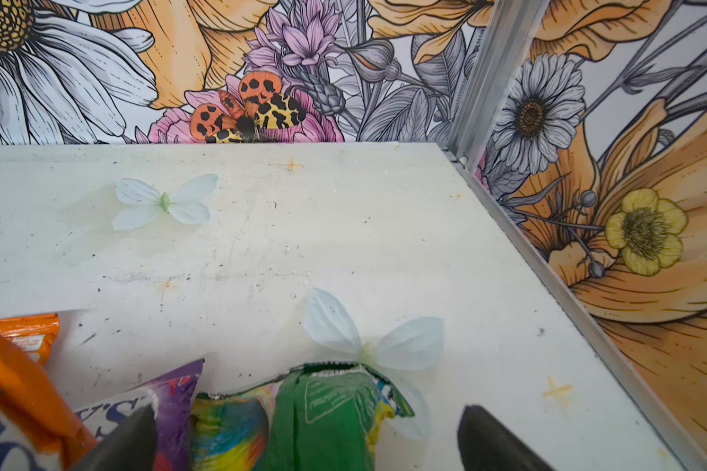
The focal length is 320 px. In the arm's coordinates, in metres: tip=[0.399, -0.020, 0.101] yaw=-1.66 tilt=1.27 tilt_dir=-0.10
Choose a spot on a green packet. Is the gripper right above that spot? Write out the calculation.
Green packet: pixel (284, 438)
Where the gripper would land: (301, 459)
Offset right in the image: about -0.007 m
Offset up in the image: about 0.009 m
Image right, in the arm's axes = (cos(yaw), sin(yaw)) = (cos(-1.66), sin(-1.66)) = (-0.089, -0.996)
Image up, in the arm's axes = (-sin(yaw), cos(yaw)) = (0.996, -0.089)
Move = offset right * image right + offset up * image up = -0.007 * (-0.089, -0.996) + 0.009 * (0.996, -0.089) = (0.010, 0.006) m
Target = tip + move = (0.399, -0.020) + (0.010, 0.006) = (0.409, -0.014) m
Distance to move = sqrt(0.010^2 + 0.006^2) = 0.012 m
Lined up (within 0.02 m)? 0.012 < 0.02, so yes
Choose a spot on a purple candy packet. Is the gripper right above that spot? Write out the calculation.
Purple candy packet: pixel (167, 393)
Where the gripper would land: (301, 459)
Offset right in the image: about -0.070 m
Offset up in the image: about 0.037 m
Image right, in the arm's axes = (cos(yaw), sin(yaw)) = (cos(-1.66), sin(-1.66)) = (-0.089, -0.996)
Image up, in the arm's axes = (-sin(yaw), cos(yaw)) = (0.996, -0.089)
Move = offset right * image right + offset up * image up = -0.070 * (-0.089, -0.996) + 0.037 * (0.996, -0.089) = (0.043, 0.066) m
Target = tip + move = (0.399, -0.020) + (0.043, 0.066) = (0.442, 0.046) m
Distance to move = sqrt(0.043^2 + 0.066^2) = 0.079 m
Lined up (within 0.02 m)? 0.079 >= 0.02, so no
